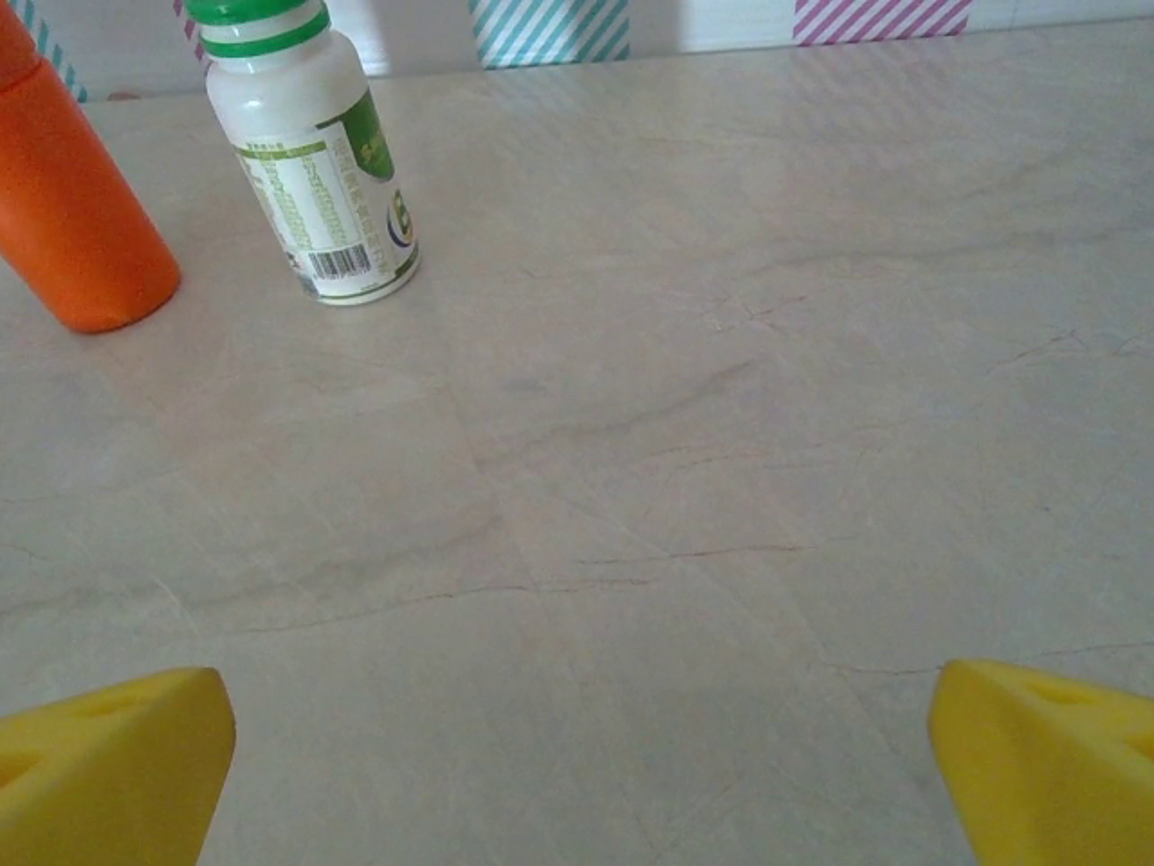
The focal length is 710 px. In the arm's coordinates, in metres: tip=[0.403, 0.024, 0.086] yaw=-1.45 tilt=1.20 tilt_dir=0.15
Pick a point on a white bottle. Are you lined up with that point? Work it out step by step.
White bottle: pixel (291, 98)
Where the gripper would land if lowered straight down: (613, 842)
Offset right in the picture ≈ -0.086 m
Offset up in the picture ≈ 0.187 m
Picture right, in the arm's axes = (cos(yaw), sin(yaw)) = (cos(-1.45), sin(-1.45)) = (0.121, -0.993)
Picture up, in the arm's axes = (-sin(yaw), cos(yaw)) = (0.993, 0.121)
Move = offset right × picture right + offset up × picture up = -0.086 × (0.121, -0.993) + 0.187 × (0.993, 0.121) = (0.175, 0.108) m
Target = tip + move = (0.403, 0.024) + (0.175, 0.108) = (0.578, 0.132) m
Distance to move = √(0.175² + 0.108²) = 0.206 m
Lined up (within 0.02 m)? 0.206 ≥ 0.02, so no
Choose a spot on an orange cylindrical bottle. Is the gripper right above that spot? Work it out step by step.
Orange cylindrical bottle: pixel (82, 242)
Where the gripper would land if lowered straight down: (613, 842)
Offset right in the picture ≈ -0.184 m
Offset up in the picture ≈ 0.189 m
Picture right, in the arm's axes = (cos(yaw), sin(yaw)) = (cos(-1.45), sin(-1.45)) = (0.121, -0.993)
Picture up, in the arm's axes = (-sin(yaw), cos(yaw)) = (0.993, 0.121)
Move = offset right × picture right + offset up × picture up = -0.184 × (0.121, -0.993) + 0.189 × (0.993, 0.121) = (0.165, 0.206) m
Target = tip + move = (0.403, 0.024) + (0.165, 0.206) = (0.568, 0.230) m
Distance to move = √(0.165² + 0.206²) = 0.264 m
Lined up (within 0.02 m)? 0.264 ≥ 0.02, so no
